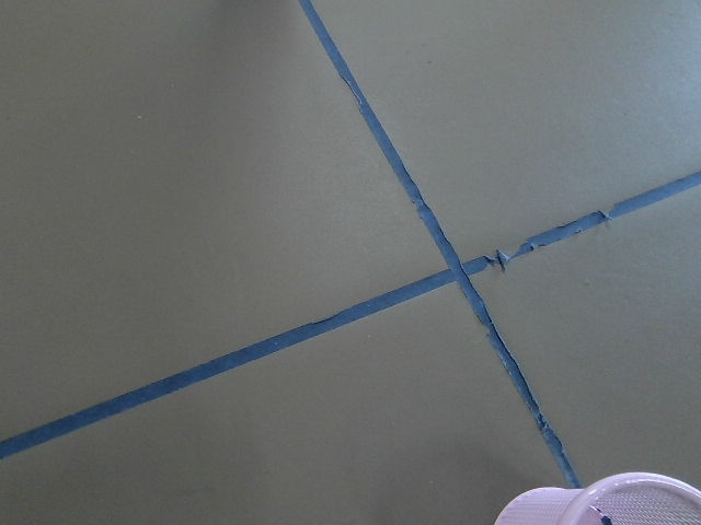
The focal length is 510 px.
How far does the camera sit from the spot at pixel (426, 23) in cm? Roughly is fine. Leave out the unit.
46

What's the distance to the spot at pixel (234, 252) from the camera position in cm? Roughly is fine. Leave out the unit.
36

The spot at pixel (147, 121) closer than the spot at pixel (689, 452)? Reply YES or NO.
NO

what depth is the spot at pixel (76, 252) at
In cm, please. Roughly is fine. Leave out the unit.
35

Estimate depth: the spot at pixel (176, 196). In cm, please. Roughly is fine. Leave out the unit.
38

